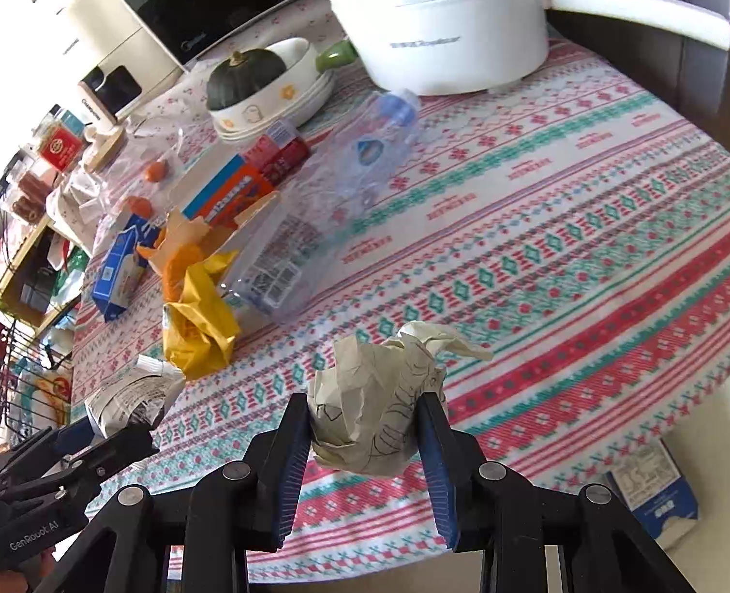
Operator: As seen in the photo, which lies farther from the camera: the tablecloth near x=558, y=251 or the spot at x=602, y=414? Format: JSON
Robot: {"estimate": "tablecloth near x=558, y=251"}
